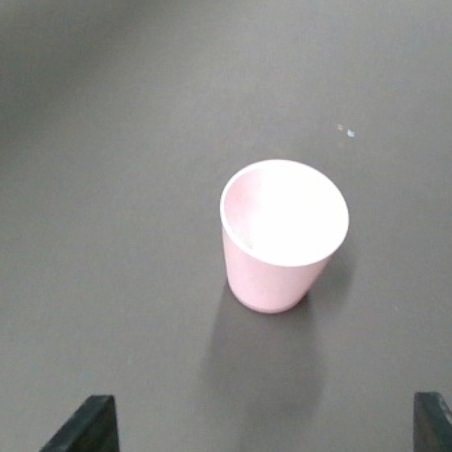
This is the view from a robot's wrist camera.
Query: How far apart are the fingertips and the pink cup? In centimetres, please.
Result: 19.4 centimeters
